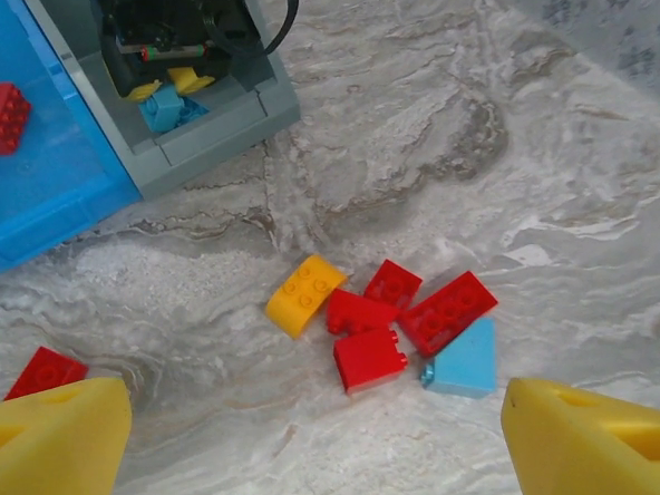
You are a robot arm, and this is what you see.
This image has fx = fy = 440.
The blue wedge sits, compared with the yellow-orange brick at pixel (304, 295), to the right in the photo.
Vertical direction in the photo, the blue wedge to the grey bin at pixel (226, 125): up.
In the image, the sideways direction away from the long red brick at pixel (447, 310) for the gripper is left.
